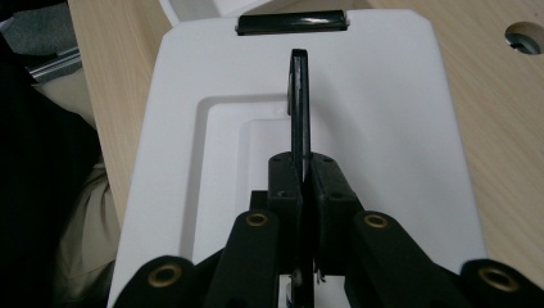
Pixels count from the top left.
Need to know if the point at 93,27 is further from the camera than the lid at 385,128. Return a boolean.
true
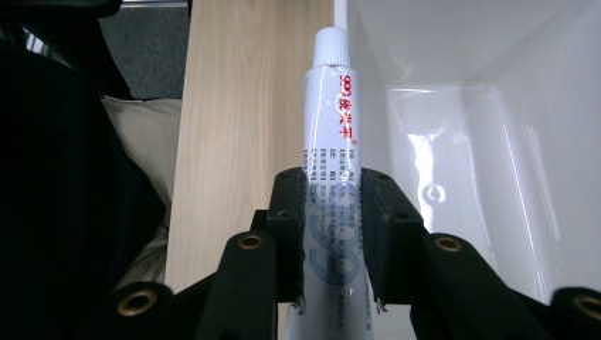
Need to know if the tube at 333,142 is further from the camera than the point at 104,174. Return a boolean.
false
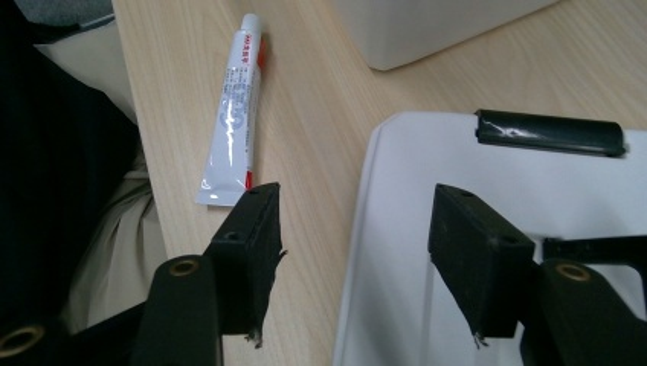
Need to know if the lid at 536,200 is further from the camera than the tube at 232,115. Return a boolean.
false
